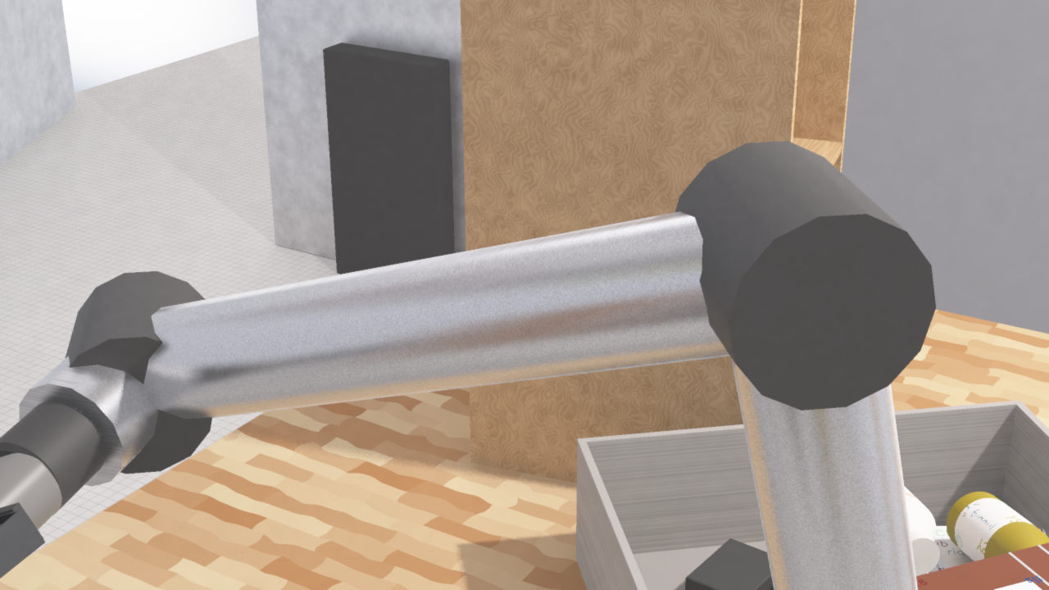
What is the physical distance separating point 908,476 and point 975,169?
1.842 meters

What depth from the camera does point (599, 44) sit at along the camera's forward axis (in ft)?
4.021

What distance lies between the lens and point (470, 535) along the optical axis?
132.2cm

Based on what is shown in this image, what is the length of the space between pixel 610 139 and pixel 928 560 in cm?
43.3

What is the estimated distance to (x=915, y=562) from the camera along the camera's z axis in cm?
108.8

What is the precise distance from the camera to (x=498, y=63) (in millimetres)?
1265

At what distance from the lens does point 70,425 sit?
0.767m

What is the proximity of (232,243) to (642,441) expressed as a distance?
3.330 m

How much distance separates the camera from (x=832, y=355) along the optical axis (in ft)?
1.923

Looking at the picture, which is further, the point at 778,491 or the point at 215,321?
the point at 215,321

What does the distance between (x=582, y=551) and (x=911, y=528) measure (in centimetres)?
29.0

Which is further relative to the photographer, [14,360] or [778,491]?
[14,360]

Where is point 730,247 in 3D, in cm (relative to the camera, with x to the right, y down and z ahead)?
(8.2, -1.9, 58.6)

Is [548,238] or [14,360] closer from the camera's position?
[548,238]

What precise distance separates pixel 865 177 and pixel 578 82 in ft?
6.601

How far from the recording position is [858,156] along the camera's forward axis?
3127 millimetres

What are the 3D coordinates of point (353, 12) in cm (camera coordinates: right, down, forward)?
(-45.8, -75.7, 392.8)

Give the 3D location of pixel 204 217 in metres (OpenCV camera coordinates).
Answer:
(-1.009, -0.244, 4.619)

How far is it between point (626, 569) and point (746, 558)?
0.164m

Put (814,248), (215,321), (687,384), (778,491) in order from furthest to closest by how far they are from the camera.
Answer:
(687,384)
(215,321)
(778,491)
(814,248)

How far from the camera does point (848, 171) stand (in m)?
3.152

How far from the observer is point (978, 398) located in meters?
1.557

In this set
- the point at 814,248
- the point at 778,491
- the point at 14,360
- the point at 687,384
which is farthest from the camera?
the point at 14,360
